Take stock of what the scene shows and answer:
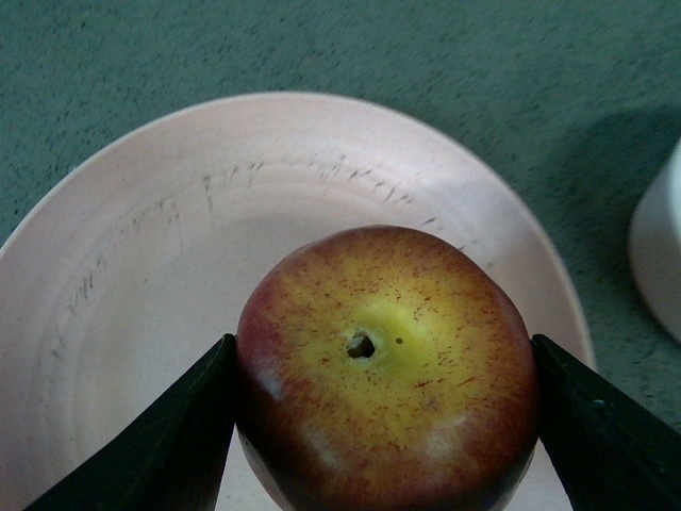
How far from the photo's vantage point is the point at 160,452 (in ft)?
0.21

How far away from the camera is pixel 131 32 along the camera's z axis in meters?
0.25

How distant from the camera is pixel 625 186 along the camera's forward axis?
199mm

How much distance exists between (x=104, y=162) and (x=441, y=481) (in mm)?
179

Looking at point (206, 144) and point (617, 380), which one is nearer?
point (617, 380)

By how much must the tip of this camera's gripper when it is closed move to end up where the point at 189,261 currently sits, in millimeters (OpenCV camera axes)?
(-75, -21, 85)

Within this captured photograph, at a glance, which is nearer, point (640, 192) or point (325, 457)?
point (325, 457)

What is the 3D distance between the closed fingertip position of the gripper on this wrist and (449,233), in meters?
0.10

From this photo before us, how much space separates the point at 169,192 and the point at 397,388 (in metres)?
0.16

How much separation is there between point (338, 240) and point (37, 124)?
217 mm

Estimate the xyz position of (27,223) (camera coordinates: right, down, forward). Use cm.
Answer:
(-12.4, -1.5, 16.7)

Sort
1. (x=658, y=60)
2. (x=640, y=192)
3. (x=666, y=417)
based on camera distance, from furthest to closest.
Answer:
(x=658, y=60), (x=640, y=192), (x=666, y=417)

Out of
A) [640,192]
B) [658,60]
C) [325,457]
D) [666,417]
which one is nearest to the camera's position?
[325,457]

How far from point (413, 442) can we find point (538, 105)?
0.20 meters

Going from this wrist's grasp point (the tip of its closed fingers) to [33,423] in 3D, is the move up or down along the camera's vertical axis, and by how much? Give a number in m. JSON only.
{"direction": "down", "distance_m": 0.040}

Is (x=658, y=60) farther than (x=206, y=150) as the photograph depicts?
Yes

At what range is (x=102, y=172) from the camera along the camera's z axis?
0.593 ft

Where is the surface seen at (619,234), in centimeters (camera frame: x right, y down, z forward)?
(12.6, -1.2, 19.0)

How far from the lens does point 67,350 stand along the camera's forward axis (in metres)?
0.17

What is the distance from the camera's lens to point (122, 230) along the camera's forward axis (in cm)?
18.9

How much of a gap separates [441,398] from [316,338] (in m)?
0.03

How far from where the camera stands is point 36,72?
0.24 meters

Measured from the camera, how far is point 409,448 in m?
0.07

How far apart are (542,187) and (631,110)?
70 mm

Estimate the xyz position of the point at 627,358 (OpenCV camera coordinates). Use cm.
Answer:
(11.6, 3.9, 17.0)

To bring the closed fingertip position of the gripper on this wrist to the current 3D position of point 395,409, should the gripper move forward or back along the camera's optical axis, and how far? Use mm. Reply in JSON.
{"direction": "back", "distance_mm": 25}

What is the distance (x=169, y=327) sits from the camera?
0.18 metres
